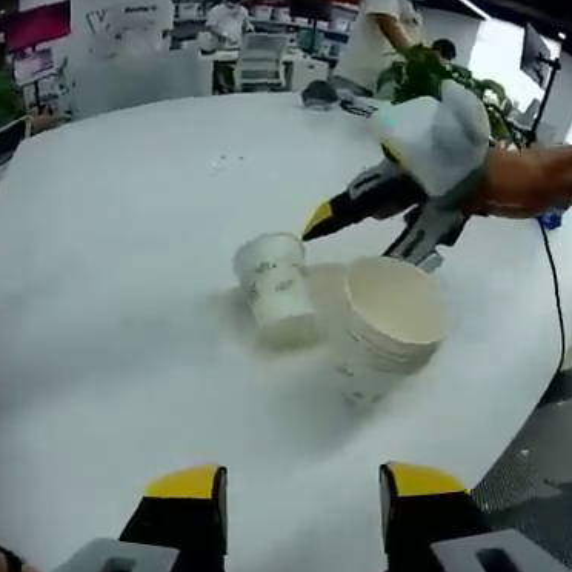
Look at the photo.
Input: From the camera's view, which side of the leafy plant faces away from the cup, left or right, so a sideways reach there won't hit the cup?
Output: Right
Input: If the photo is cropped starting at the lower edge, would the leafy plant be removed before the cup?
Output: No
Input: Project the centers of the cup and the leafy plant onto the image's horizontal axis. Which end of the resulting interval, right or left, comes from the leafy plant?
Output: Right
Input: If a robot cleared objects in order of distance from the camera, farthest first, would the leafy plant be cleared before the cup?
Output: Yes
Input: Rebuilding this photo as paper cutout layers, should the leafy plant be placed in front of the cup?
Output: No
